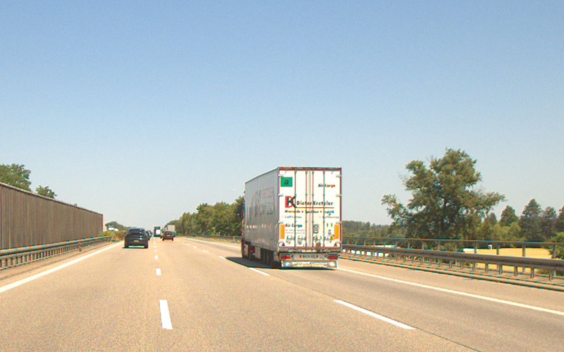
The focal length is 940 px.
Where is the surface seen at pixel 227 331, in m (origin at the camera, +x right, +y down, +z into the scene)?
(-0.80, 2.20, 13.82)

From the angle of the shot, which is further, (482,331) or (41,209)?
(41,209)

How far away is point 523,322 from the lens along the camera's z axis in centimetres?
1614

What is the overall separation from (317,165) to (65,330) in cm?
2430

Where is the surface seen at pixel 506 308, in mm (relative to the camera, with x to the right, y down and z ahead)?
(4455, 2538, 19139)

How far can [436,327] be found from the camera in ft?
48.7

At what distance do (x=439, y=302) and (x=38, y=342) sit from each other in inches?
408

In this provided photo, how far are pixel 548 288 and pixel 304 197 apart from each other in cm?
1305

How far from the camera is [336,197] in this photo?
37263 millimetres

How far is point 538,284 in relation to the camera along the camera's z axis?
2704 cm

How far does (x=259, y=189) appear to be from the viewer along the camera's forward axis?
45575 mm

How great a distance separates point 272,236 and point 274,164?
3654mm

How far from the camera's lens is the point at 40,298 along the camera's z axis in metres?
19.8

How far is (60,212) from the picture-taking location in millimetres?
65352

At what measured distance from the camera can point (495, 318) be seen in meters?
16.8

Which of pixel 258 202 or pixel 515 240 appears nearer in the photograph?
pixel 515 240

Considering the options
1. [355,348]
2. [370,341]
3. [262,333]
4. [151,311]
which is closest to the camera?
[355,348]

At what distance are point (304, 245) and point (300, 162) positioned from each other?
10.3ft

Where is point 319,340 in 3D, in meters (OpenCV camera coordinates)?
(0.51, 2.14, 12.84)

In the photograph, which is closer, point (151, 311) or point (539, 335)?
point (539, 335)

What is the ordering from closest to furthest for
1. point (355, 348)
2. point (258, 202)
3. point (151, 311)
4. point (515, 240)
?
point (355, 348) → point (151, 311) → point (515, 240) → point (258, 202)

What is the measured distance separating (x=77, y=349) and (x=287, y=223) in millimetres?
25716

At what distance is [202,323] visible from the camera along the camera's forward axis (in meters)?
15.1
